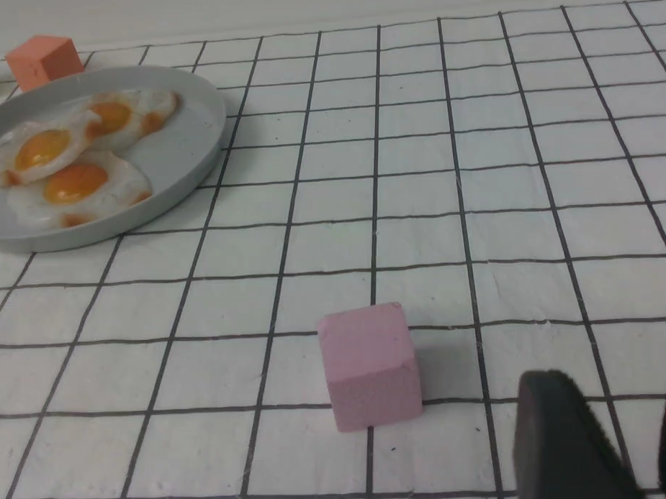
how far away is the point at <140, 72> from the camera in this shot
Answer in cm. No need to be exact.
49
Determine whether the point at <509, 303> or the point at <343, 457> is closer to the camera.
point at <343, 457>
how far is it the point at <581, 370> to the point at <140, 72>
Answer in cm. No need to be exact.
37
The point at <476, 469> and the point at <291, 390>: distance? Answer in cm. No need to be exact.
8
